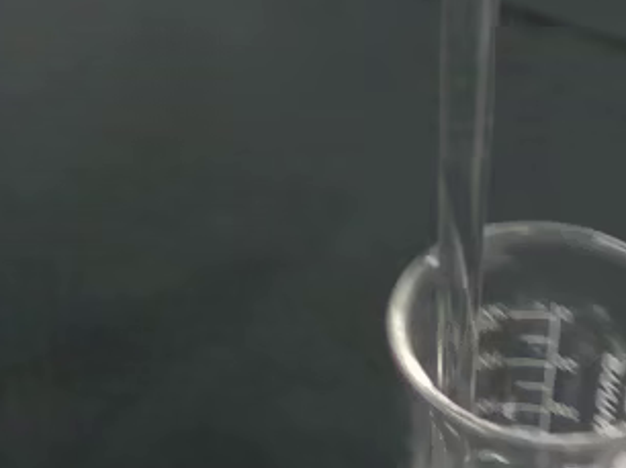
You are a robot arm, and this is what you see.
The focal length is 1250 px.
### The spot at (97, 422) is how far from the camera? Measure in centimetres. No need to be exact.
38 cm

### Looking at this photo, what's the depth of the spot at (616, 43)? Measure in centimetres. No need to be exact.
52 cm

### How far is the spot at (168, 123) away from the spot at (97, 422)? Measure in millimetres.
150 mm

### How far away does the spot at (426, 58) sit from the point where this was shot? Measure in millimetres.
518 mm

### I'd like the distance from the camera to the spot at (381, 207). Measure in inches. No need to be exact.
18 in

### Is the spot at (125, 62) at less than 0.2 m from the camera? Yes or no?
no

